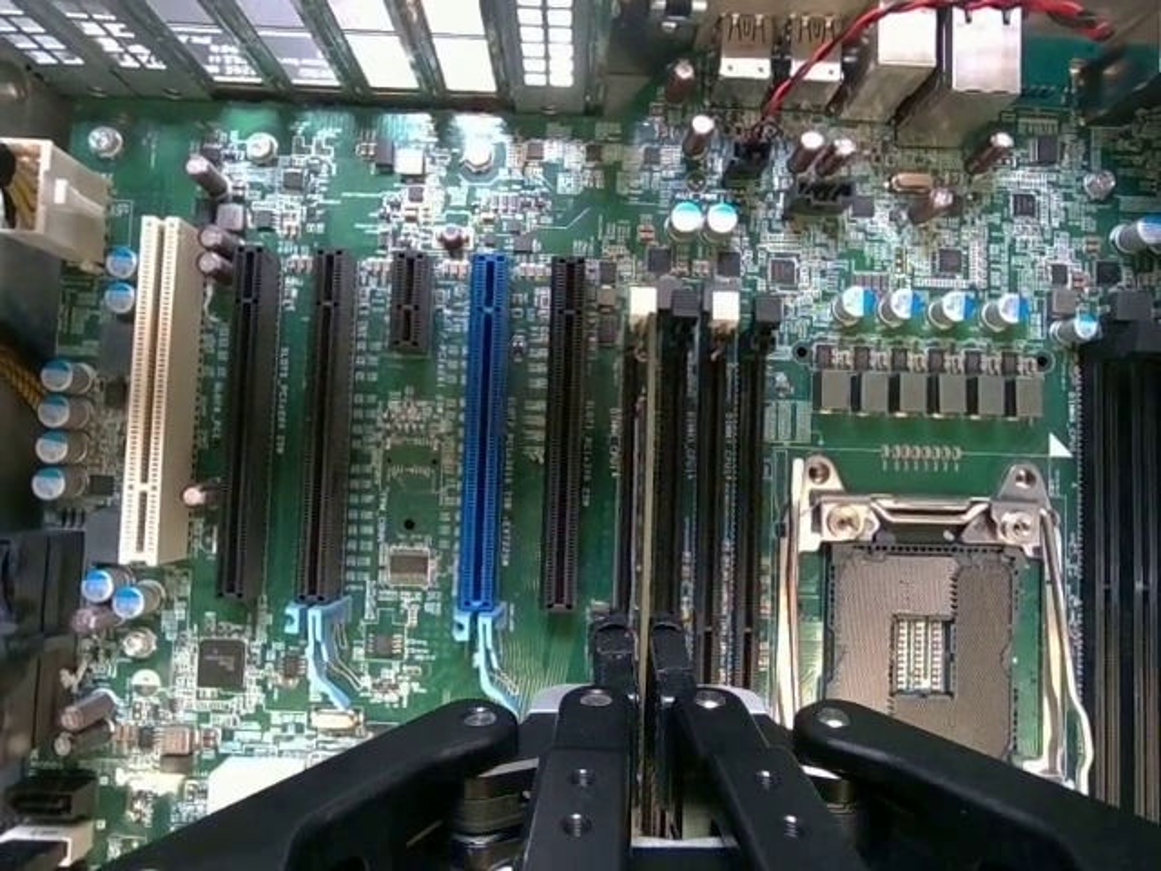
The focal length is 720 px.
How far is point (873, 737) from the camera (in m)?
0.10
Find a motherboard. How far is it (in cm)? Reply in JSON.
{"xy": [427, 499], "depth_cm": 18.8}
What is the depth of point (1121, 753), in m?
0.18
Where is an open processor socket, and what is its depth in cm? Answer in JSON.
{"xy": [924, 643], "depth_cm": 18.6}
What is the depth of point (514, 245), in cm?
19.1
